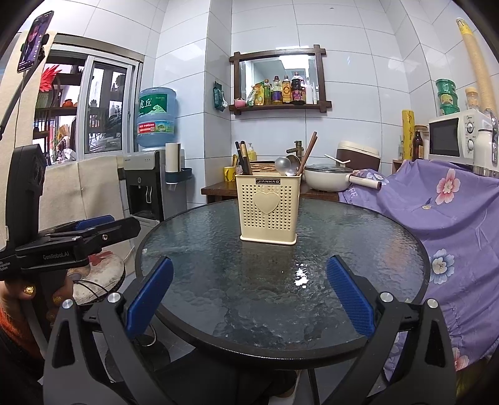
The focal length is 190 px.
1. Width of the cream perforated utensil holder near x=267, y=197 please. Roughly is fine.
Roughly 134mm.
